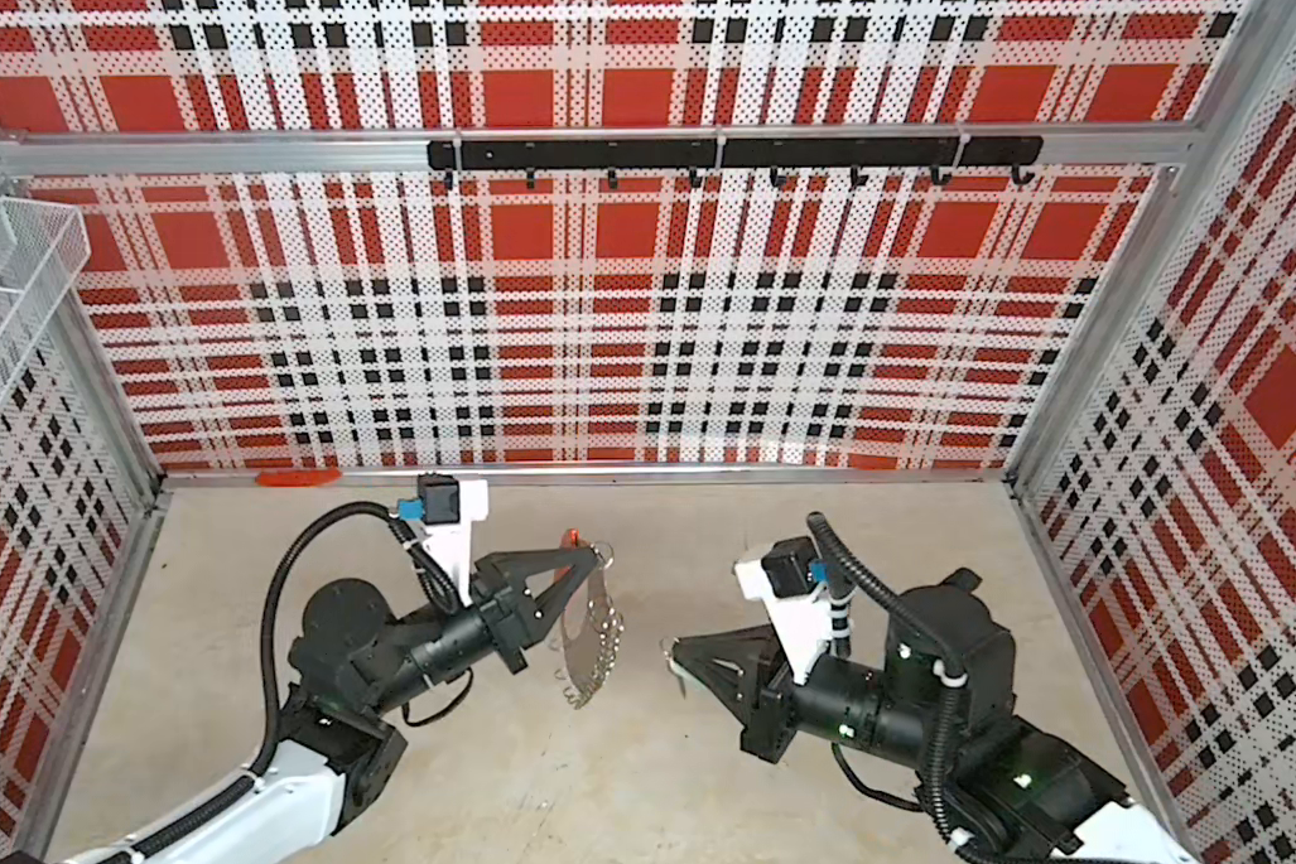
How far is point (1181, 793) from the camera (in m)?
0.979
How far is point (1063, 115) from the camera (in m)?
0.914
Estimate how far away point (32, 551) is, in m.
1.030
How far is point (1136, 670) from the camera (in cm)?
105.0
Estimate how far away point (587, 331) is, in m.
1.142
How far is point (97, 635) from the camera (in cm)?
114.5
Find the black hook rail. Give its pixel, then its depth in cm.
(528, 157), 90.9 cm
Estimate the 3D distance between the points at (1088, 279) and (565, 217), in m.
0.603
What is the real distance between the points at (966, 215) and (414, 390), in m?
0.675
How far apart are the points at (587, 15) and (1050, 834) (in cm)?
77.0
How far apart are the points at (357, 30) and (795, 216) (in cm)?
48.7
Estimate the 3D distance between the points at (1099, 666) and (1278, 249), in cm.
48.6
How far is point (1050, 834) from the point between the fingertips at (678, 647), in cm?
27.5
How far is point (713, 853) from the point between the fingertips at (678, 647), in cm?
30.9
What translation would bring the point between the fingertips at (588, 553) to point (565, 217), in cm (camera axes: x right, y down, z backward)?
-1.2, -37.2, -30.0
